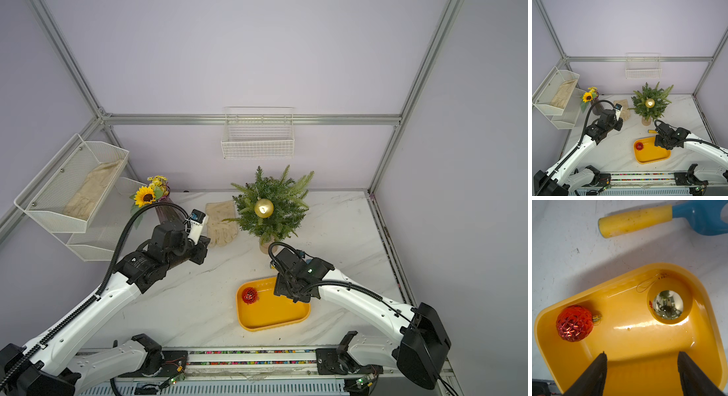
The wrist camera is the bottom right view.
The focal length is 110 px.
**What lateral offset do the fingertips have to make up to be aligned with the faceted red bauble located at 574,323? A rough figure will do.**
left by 4 in

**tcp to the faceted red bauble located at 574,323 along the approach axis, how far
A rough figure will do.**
roughly 3 in

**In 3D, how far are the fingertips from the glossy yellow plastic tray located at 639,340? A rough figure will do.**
roughly 4 in

